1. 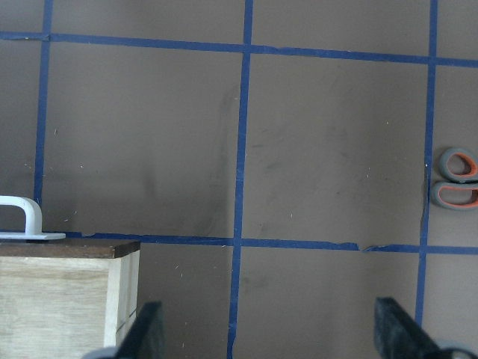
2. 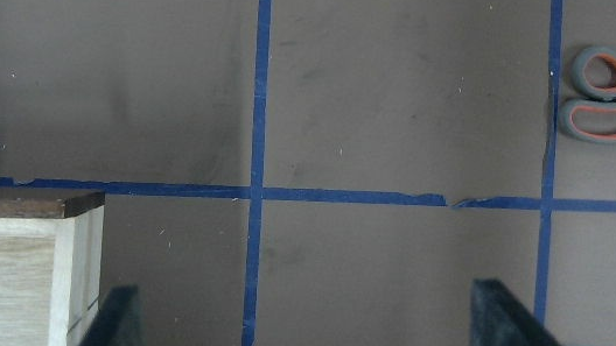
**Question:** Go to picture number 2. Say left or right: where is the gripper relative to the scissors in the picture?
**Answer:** left

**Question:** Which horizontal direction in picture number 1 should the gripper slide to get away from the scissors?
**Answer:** left

